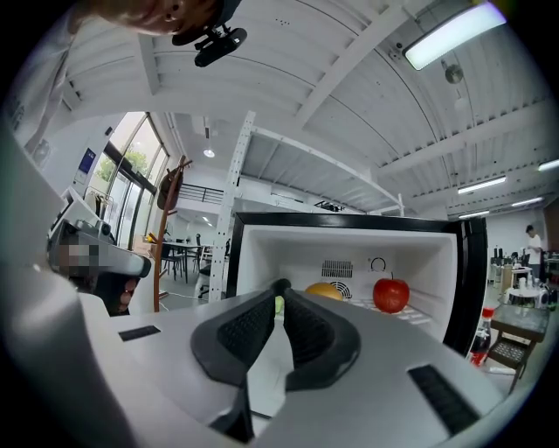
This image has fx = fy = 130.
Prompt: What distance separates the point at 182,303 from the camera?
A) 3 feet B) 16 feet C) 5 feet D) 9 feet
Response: C

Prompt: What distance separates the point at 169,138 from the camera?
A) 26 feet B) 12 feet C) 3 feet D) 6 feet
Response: B

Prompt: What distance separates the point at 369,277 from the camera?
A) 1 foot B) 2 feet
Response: A

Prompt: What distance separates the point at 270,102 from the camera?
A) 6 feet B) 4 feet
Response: B

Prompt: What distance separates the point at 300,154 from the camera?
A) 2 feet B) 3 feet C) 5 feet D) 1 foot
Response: B

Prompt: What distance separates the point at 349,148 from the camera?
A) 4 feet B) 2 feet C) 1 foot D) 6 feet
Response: D

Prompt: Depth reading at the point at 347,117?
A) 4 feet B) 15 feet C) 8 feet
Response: A

